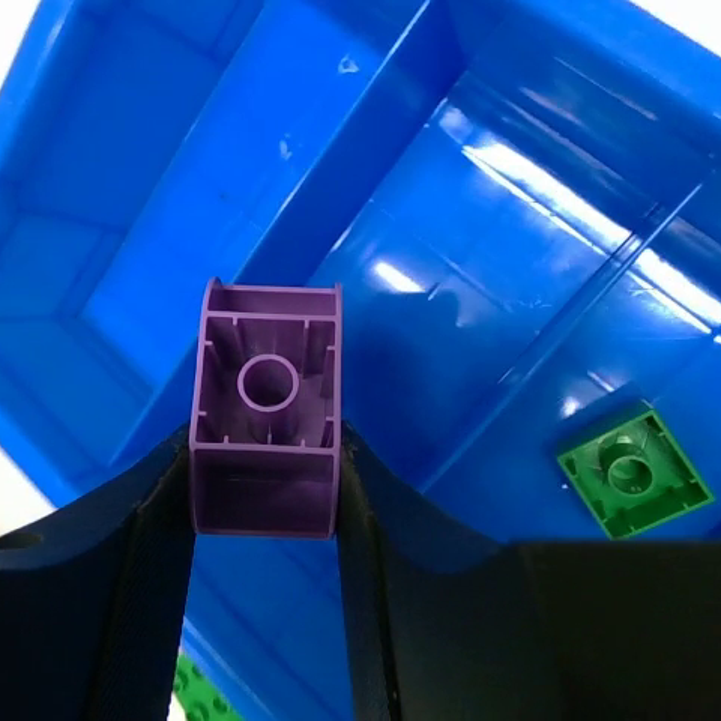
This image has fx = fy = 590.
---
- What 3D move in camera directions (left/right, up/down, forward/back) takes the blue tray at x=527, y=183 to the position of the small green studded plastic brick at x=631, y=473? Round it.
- right: 2 centimeters, down: 9 centimeters, back: 2 centimeters
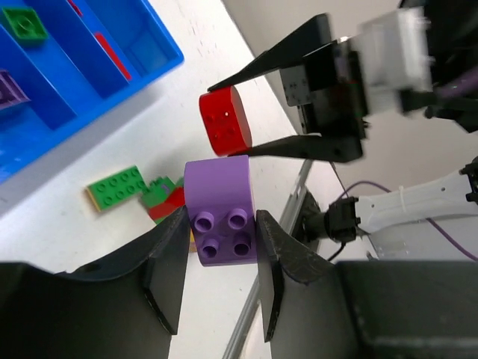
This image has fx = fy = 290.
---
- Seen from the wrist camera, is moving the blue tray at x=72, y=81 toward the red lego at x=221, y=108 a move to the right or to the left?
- right
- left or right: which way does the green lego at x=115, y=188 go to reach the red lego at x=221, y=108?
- right
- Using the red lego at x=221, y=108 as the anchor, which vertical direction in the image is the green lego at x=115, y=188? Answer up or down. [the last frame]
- down
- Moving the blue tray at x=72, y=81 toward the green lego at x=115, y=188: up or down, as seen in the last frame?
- down
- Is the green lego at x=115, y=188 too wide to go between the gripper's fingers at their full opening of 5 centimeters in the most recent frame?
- no
